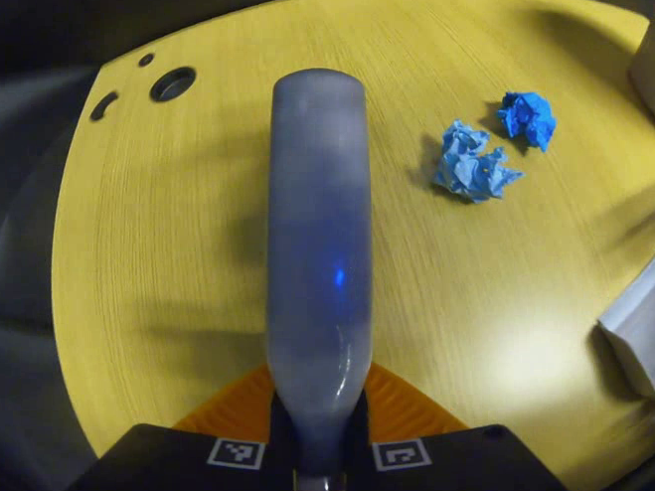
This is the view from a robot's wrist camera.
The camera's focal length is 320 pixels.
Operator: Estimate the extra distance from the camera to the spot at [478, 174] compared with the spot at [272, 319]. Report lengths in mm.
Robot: Along the optical axis, the spot at [478, 174] is offset behind the spot at [272, 319] by 61 millimeters.
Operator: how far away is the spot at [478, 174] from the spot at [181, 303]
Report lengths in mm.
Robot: The straight-line distance between the spot at [181, 303] and the spot at [478, 174] is 206 millimeters.
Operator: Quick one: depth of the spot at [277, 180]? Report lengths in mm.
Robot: The spot at [277, 180] is at a depth of 111 millimeters.
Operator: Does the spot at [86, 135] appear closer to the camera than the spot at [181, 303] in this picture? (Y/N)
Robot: N.
